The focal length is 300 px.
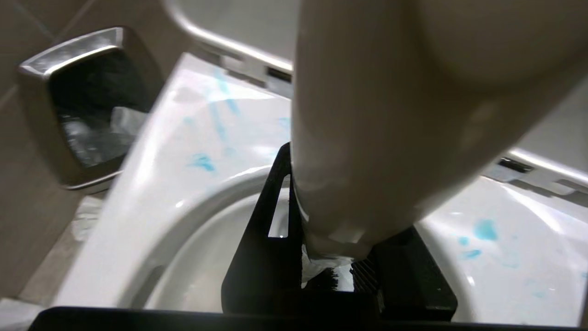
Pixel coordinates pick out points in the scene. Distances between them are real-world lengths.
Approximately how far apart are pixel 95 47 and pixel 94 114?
0.379 feet

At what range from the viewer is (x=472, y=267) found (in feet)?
0.776

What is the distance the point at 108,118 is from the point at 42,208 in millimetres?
225

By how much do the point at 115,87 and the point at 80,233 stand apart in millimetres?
337

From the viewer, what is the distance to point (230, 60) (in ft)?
0.827

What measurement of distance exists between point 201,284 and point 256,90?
0.214 meters

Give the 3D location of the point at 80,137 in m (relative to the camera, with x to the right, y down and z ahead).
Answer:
(-0.300, -0.039, 0.415)

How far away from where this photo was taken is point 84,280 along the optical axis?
22.0 centimetres

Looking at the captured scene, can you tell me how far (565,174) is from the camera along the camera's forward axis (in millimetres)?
219

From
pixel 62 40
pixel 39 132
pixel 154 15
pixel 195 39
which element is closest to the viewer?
pixel 195 39

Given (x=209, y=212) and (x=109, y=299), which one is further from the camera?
(x=209, y=212)

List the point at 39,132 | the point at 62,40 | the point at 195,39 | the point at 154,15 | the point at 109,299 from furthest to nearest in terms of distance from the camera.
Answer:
the point at 154,15, the point at 62,40, the point at 39,132, the point at 195,39, the point at 109,299

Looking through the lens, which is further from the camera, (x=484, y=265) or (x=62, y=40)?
(x=62, y=40)

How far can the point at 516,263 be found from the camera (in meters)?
0.238

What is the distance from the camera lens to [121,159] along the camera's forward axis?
0.387 meters

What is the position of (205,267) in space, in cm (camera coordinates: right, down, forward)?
(-9.5, 11.0, 31.9)

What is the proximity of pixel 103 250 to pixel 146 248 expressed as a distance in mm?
33

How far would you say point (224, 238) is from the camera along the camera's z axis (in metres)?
0.318

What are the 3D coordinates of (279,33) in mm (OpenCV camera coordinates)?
(-10, -93, 208)

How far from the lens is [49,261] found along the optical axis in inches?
24.01

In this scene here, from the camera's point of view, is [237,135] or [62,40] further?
[62,40]

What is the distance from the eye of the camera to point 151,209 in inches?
9.34

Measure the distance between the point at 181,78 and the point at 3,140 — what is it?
37.6 cm
